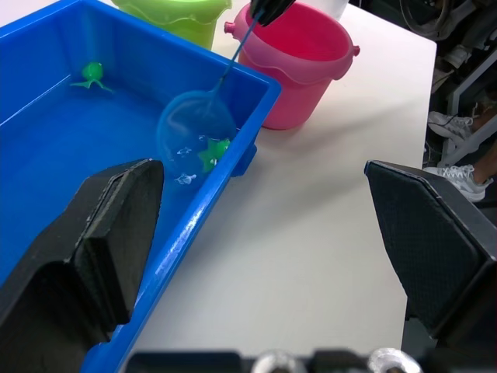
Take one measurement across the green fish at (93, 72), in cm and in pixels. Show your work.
True span ~ 2.0 cm
Endpoints: (92, 83), (94, 62)
Span in the image = sqrt((94 - 92)**2 + (83 - 62)**2) = 21 px
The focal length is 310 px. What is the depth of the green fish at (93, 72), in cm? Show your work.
Distance = focal length * true span / span in the image = 310 * 2.0 / 21 = 29.5 cm
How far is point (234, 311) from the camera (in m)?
0.223
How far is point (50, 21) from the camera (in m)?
0.241
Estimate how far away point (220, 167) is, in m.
0.199
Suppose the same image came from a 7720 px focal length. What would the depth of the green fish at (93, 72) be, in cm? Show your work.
Distance = focal length * true span / span in the image = 7720 * 2.0 / 21 = 735.2 cm
